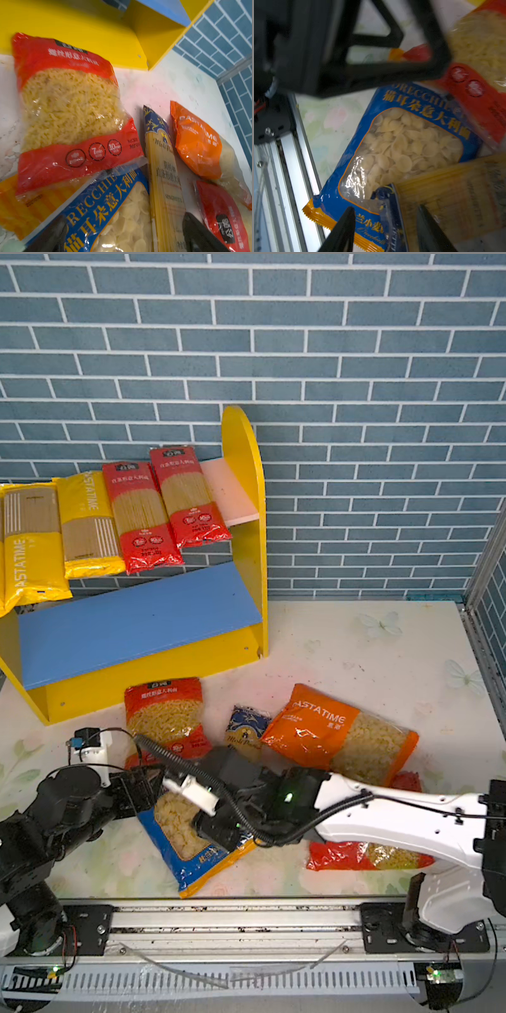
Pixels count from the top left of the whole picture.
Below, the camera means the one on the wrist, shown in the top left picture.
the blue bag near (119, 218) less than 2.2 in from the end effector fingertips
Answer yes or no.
No.
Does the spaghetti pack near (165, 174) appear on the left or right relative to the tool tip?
Right.
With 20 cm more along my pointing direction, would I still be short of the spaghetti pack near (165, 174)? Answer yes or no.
No.
